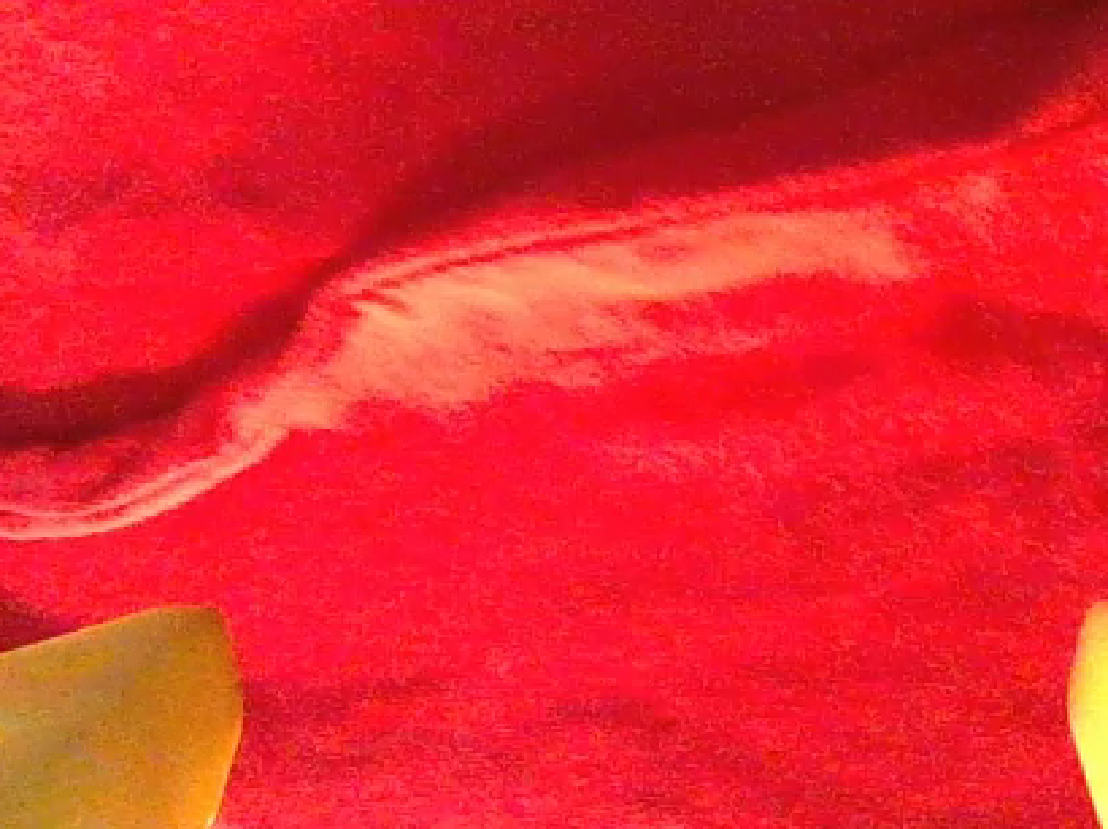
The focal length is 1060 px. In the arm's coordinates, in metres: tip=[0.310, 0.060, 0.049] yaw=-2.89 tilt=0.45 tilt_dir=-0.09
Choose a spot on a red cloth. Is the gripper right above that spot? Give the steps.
Red cloth: at (647, 176)
Where the gripper would land: (784, 467)
Gap right in the picture ≈ -0.015 m
Gap up in the picture ≈ 0.035 m
Picture right, in the arm's axes = (cos(yaw), sin(yaw)) = (cos(-2.89), sin(-2.89)) = (-0.969, -0.249)
Picture up, in the arm's axes = (-sin(yaw), cos(yaw)) = (0.249, -0.969)
Move = gap right × picture right + gap up × picture up = -0.015 × (-0.969, -0.249) + 0.035 × (0.249, -0.969) = (0.023, -0.030) m
New position = tip + move = (0.310, 0.060) + (0.023, -0.030) = (0.333, 0.030) m
Length of the move = √(0.023² + (-0.030)²) = 0.038 m
Lined up (within 0.02 m)? 0.038 ≥ 0.02, so no
